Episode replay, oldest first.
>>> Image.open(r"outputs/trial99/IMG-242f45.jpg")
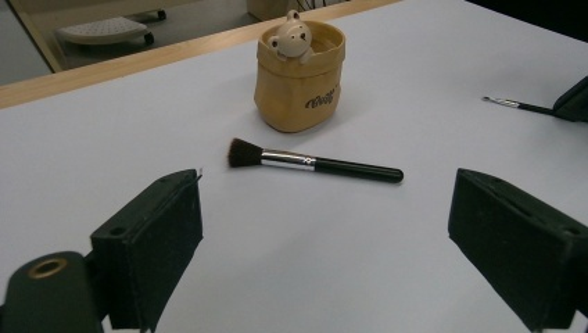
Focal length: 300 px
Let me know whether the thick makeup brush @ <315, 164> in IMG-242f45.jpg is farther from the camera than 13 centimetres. yep
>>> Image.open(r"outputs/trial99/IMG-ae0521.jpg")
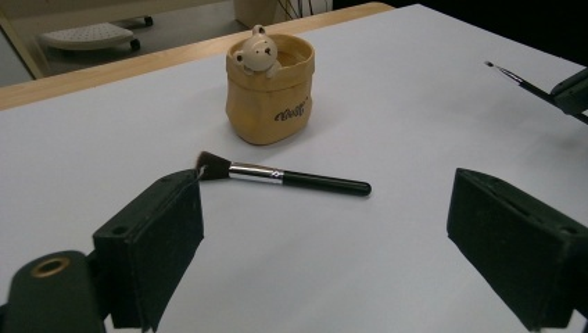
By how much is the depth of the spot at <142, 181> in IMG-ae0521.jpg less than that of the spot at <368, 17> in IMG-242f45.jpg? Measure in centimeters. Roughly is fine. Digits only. 24
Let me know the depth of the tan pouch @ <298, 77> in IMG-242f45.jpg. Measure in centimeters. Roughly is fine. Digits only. 25
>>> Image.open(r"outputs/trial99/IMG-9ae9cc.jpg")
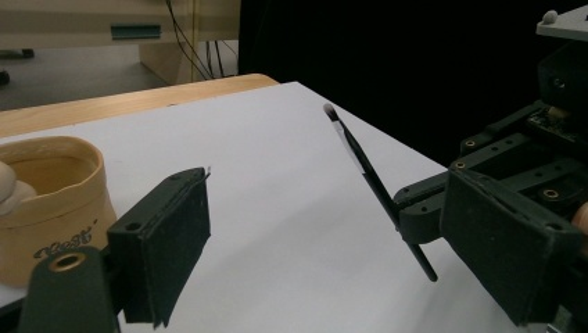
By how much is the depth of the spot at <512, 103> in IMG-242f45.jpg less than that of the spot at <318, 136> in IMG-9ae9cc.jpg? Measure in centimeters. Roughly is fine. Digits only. 13
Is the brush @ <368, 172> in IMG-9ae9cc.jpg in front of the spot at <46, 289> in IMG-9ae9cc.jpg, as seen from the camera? nope
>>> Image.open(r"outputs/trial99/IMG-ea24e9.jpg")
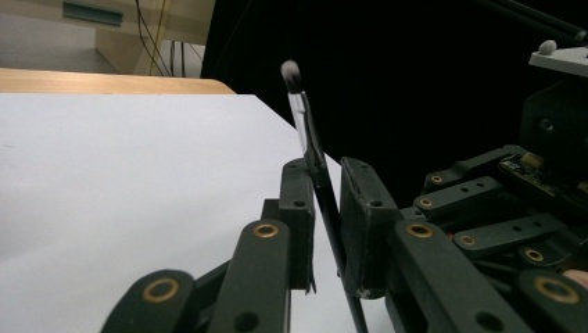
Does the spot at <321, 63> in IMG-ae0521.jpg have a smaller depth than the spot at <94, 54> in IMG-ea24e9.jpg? yep
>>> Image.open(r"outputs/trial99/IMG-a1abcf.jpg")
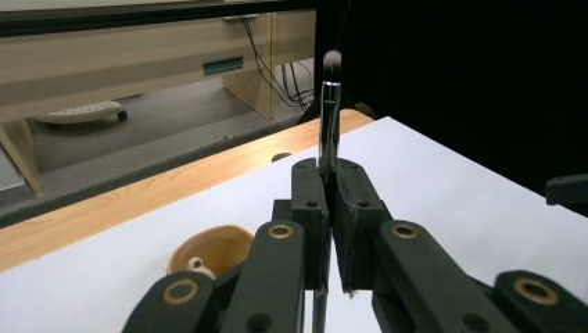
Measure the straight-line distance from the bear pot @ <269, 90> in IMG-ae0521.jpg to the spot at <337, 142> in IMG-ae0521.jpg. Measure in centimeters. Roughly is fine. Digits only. 9
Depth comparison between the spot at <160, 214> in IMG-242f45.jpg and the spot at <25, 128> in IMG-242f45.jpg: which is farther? spot at <25, 128> in IMG-242f45.jpg
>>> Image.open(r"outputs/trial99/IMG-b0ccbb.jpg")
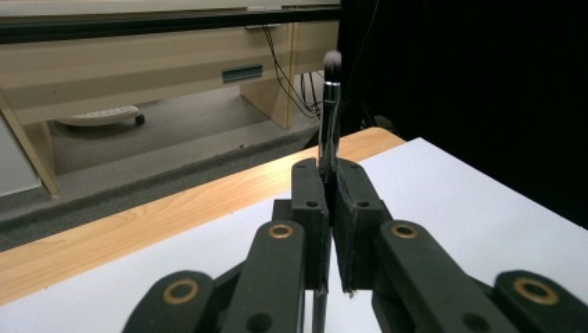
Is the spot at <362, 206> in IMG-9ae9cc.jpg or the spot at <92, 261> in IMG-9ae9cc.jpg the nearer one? spot at <92, 261> in IMG-9ae9cc.jpg
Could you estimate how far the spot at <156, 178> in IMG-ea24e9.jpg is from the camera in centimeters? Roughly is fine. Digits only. 31
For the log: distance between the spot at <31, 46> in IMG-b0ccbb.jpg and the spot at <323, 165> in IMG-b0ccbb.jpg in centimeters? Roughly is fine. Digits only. 130
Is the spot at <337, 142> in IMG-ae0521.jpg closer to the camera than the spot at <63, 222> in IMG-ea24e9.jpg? nope
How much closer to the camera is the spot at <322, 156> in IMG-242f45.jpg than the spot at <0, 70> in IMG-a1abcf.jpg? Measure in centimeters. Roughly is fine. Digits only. 73
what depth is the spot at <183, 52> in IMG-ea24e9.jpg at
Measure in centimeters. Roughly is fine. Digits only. 173
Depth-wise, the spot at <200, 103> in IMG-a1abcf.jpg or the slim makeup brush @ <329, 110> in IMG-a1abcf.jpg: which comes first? slim makeup brush @ <329, 110> in IMG-a1abcf.jpg
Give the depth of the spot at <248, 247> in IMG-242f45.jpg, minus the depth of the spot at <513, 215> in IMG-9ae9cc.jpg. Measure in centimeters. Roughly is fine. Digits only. 14
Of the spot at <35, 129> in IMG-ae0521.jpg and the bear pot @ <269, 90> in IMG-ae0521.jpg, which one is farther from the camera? spot at <35, 129> in IMG-ae0521.jpg
